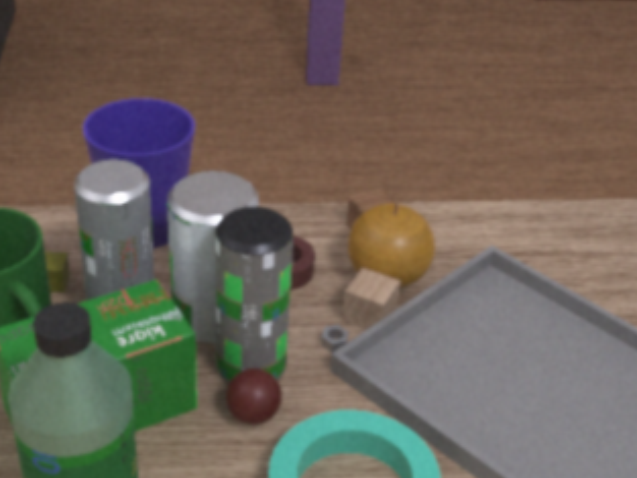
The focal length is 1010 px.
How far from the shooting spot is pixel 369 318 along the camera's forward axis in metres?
0.797

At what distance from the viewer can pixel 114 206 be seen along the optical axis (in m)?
0.705

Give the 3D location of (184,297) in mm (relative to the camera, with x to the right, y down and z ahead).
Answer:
(-101, 44, 759)

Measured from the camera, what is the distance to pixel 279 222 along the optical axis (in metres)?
0.689

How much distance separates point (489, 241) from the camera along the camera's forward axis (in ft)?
2.987

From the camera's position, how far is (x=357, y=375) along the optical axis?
74.4 cm

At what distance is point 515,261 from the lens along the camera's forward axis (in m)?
0.859

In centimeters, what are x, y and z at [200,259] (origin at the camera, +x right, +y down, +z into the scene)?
(-8.5, 1.5, 72.9)

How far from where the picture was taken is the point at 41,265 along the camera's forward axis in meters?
0.745

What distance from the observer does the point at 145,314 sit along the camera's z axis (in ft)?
2.281

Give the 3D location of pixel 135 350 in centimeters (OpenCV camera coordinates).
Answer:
(-12.1, 7.4, 66.6)

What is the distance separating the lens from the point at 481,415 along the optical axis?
2.412 feet
